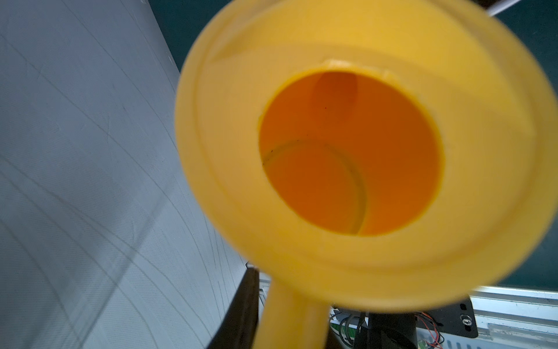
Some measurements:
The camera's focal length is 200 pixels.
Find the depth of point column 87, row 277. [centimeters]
About 26.2 centimeters.

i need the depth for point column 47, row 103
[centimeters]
Somewhere near 25.9 centimeters.

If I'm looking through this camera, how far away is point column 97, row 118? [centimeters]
I'd estimate 29.7 centimeters.

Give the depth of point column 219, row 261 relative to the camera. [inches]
Roughly 16.7 inches.

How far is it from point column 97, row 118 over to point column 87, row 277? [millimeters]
approx 213 millimeters

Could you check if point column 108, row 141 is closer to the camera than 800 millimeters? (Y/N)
Y

